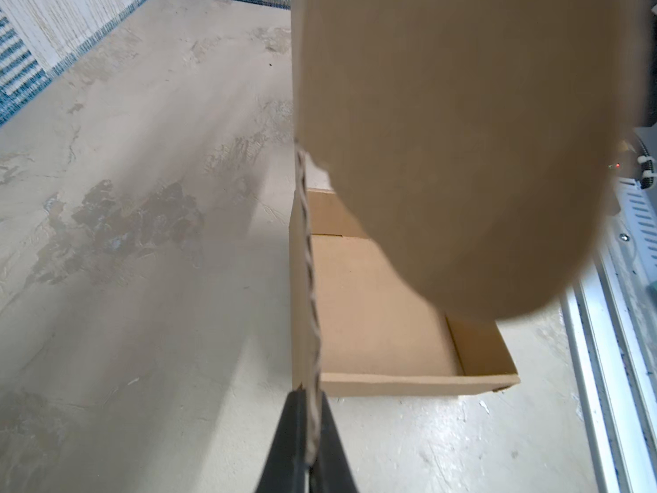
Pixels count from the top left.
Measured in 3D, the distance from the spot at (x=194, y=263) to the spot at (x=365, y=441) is 0.215 meters.
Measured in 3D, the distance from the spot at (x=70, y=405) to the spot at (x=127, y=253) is 0.130 meters.
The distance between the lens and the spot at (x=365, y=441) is 0.240 meters.
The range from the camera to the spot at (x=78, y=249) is 0.287 meters.
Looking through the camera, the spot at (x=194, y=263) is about 0.294 meters away.
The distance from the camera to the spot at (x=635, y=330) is 0.309 meters.
